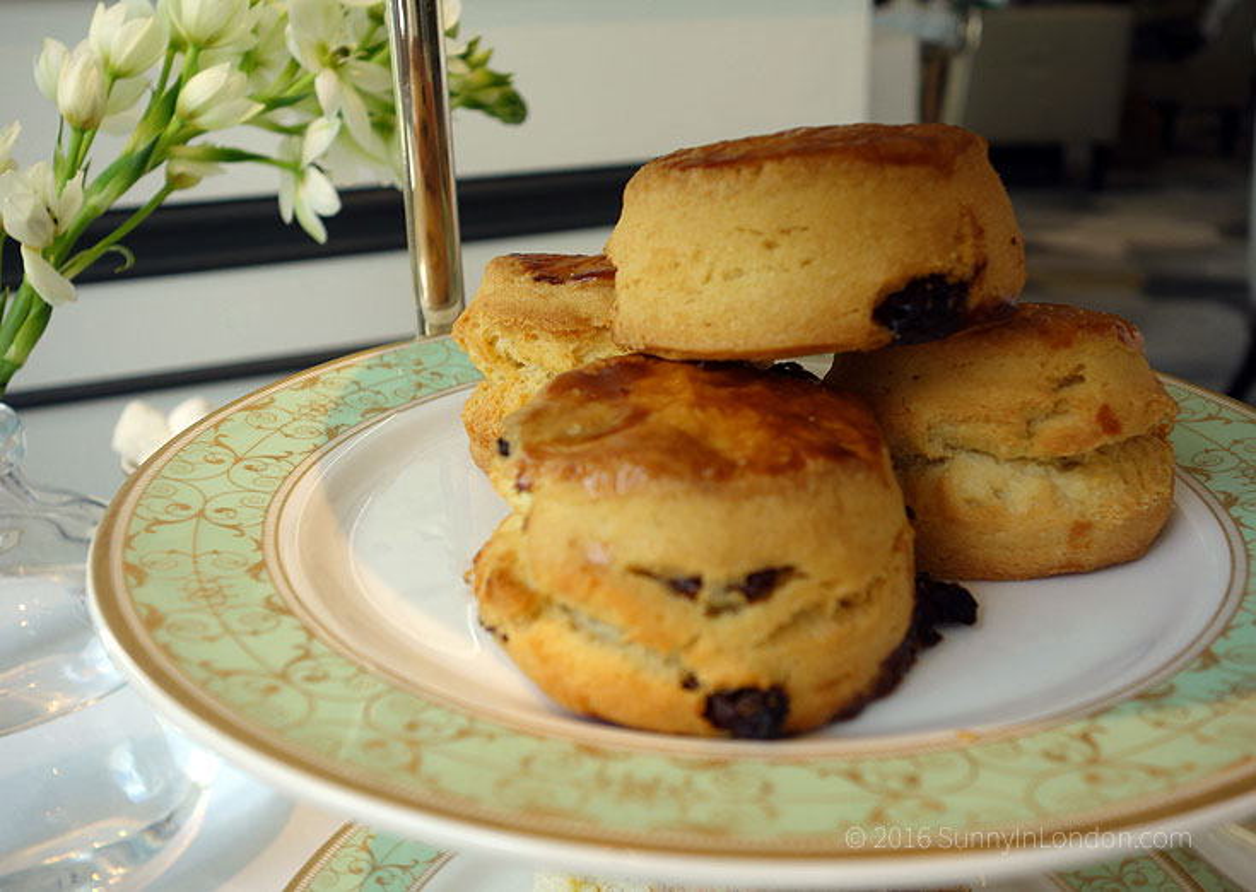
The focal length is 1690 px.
Q: At what distance from the camera does the scone @ (699, 549) appear? Round it.
A: Approximately 9 inches.
Q: How far should the jaws open to grab the scone @ (699, 549)? Round it.
A: Probably around 2 inches.
